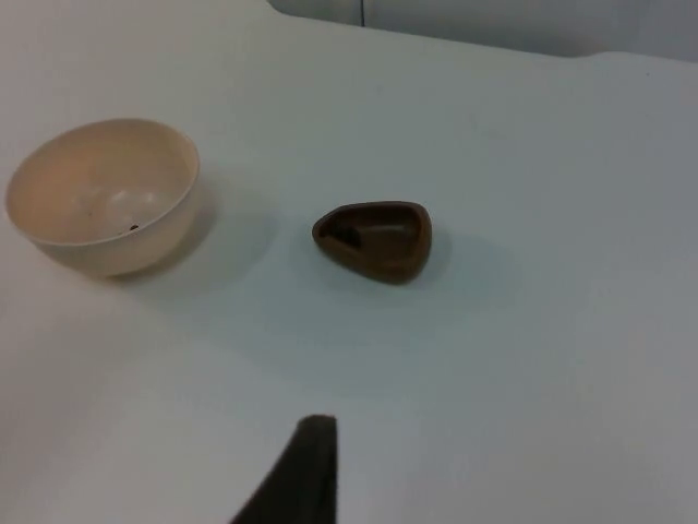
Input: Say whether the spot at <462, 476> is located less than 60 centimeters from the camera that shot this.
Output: Yes.
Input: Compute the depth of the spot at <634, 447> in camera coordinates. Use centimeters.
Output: The depth of the spot at <634, 447> is 41.2 centimeters.
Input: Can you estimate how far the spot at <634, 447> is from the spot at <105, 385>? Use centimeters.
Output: The spot at <105, 385> and the spot at <634, 447> sit about 34.9 centimeters from each other.
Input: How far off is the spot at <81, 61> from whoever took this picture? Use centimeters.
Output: The camera sees the spot at <81, 61> at a depth of 74.9 centimeters.
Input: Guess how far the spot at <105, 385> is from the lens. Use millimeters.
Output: From where the picture was taken, the spot at <105, 385> is about 465 millimeters away.
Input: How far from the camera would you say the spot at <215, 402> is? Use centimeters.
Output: In this image, the depth of the spot at <215, 402> is roughly 45.1 centimeters.
